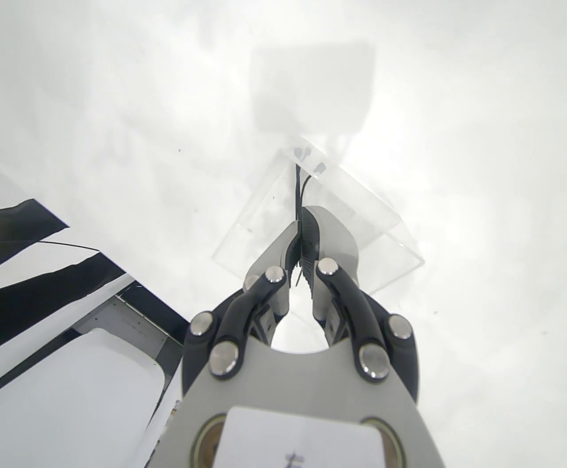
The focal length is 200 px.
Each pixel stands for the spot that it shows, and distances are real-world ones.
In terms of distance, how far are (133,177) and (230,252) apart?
104 mm

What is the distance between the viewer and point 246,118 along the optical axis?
0.418ft

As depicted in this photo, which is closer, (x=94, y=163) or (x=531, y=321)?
(x=531, y=321)

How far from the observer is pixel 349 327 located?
2.67 inches

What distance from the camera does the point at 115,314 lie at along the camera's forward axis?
0.512m

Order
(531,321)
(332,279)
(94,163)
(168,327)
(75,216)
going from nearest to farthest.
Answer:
(332,279), (531,321), (94,163), (75,216), (168,327)

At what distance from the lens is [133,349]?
288mm

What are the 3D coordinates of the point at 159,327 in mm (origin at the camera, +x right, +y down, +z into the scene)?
(-422, 325, 589)

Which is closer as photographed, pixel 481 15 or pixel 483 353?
pixel 481 15

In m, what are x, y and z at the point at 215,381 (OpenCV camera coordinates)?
(-0.024, 0.046, 0.056)

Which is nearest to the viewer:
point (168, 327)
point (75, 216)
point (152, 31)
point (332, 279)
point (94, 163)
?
point (332, 279)

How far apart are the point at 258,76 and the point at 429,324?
0.753 feet

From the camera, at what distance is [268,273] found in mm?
85

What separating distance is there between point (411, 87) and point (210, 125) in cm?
12.4

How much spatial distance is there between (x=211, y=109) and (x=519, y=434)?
17.30 inches

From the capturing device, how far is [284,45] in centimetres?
10.6

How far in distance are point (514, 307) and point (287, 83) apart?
221 mm

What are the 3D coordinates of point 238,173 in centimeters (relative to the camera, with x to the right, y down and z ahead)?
(-4.7, -3.3, 14.7)

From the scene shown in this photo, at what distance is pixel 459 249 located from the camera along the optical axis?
0.135 meters

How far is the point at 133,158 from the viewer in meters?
0.161

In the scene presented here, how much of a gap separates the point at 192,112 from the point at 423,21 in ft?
0.451

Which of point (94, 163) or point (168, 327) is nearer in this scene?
point (94, 163)

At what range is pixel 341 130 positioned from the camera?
11.8 cm
